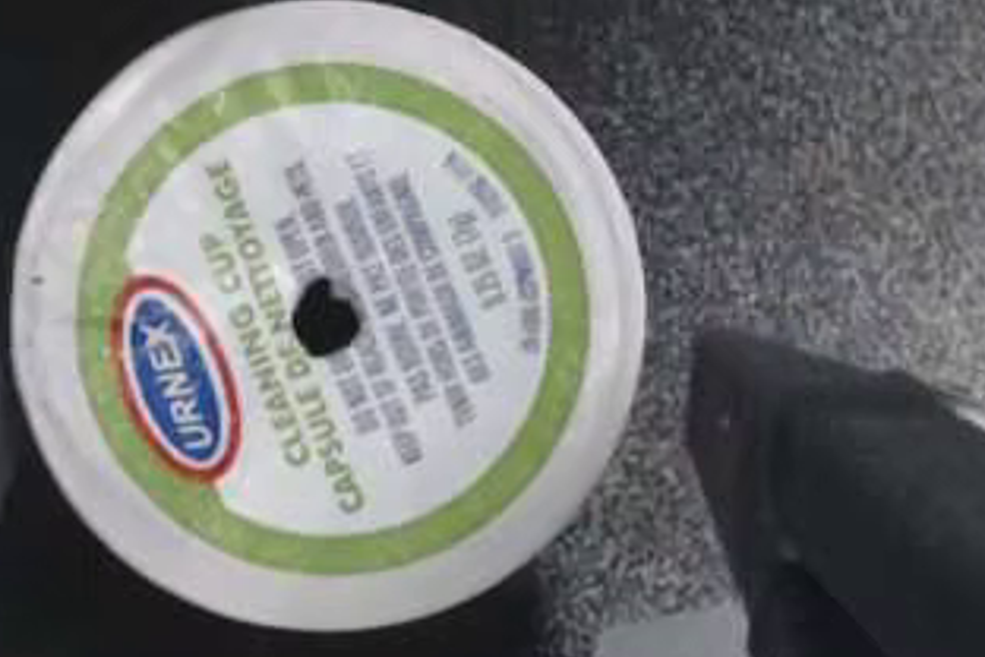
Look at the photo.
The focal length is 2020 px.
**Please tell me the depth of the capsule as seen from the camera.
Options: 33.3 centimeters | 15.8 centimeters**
15.8 centimeters

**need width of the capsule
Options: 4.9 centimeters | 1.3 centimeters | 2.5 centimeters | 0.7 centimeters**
4.9 centimeters

